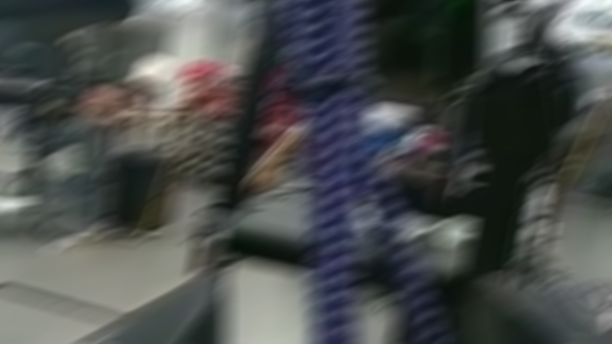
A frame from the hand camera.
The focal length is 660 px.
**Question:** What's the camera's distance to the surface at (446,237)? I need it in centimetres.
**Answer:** approx. 113 cm

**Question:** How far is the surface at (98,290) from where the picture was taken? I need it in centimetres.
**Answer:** approx. 352 cm

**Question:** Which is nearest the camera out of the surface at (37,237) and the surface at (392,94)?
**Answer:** the surface at (392,94)

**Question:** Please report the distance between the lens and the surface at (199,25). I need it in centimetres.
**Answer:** approx. 484 cm

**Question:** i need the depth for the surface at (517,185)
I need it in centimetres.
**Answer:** approx. 55 cm

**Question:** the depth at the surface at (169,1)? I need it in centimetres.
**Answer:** approx. 478 cm

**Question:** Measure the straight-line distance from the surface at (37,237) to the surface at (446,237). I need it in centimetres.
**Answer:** approx. 370 cm

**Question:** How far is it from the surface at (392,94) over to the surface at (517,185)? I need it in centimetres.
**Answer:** approx. 27 cm

